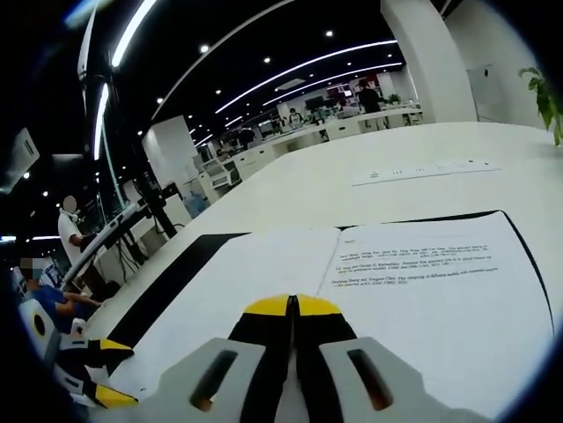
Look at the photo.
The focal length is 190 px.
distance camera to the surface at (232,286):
0.18 m
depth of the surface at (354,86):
4.89 m
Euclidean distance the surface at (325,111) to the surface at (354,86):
1.75 m
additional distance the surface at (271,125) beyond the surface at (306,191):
4.90 m
